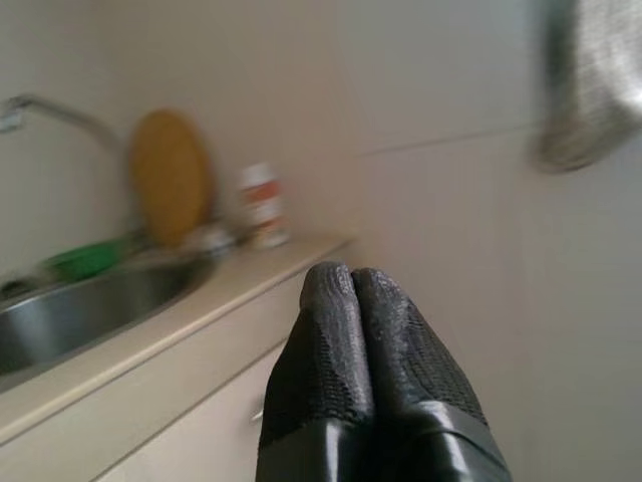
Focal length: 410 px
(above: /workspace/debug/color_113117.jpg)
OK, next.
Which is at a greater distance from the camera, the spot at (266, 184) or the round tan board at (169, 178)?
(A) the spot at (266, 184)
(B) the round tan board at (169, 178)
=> B
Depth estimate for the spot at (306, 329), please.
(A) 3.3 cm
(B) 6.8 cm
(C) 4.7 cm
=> B
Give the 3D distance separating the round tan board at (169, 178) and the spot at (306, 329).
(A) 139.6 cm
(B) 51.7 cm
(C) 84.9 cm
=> C
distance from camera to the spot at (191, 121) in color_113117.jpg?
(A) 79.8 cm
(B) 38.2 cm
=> A
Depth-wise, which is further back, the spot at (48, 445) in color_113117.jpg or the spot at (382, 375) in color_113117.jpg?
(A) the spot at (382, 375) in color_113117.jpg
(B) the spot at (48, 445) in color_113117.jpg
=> B
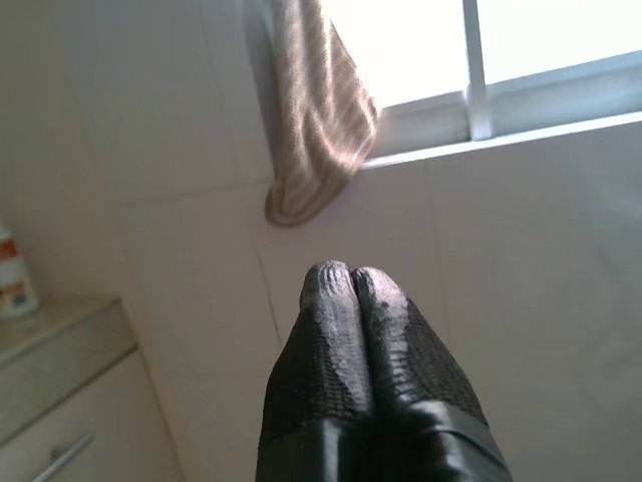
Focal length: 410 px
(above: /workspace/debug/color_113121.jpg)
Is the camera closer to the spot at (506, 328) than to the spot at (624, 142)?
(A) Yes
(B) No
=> B
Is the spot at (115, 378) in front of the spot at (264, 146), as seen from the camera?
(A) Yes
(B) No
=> B
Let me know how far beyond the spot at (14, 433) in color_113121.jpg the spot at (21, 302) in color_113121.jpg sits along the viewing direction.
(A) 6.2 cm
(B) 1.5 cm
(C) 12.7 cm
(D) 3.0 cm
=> C
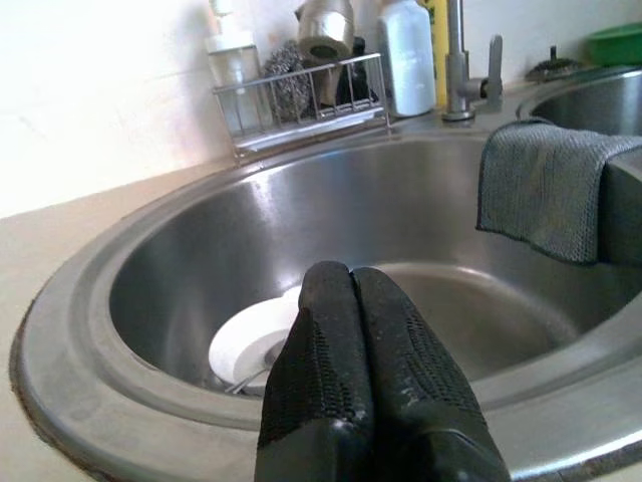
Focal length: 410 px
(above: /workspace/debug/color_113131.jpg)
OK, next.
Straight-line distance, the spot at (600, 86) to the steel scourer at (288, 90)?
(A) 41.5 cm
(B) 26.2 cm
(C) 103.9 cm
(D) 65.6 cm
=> A
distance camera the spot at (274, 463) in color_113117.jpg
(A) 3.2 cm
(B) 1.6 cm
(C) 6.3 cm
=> C
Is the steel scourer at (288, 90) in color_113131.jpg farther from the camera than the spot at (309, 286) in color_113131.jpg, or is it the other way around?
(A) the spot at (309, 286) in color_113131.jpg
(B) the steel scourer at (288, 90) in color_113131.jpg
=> B
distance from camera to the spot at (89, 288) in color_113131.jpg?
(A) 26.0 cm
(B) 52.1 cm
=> A
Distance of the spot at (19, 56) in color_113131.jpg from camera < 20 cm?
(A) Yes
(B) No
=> B
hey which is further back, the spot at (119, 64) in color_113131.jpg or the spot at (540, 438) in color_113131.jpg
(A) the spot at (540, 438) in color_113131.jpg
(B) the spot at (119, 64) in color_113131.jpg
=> B
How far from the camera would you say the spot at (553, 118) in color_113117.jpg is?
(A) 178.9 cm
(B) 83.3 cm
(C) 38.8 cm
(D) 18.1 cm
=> C
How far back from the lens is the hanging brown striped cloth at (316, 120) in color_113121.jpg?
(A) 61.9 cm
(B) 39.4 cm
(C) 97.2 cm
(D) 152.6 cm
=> B
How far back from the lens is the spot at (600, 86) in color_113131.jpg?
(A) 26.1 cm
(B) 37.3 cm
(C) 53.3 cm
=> C
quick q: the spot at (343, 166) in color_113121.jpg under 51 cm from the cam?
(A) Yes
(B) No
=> A
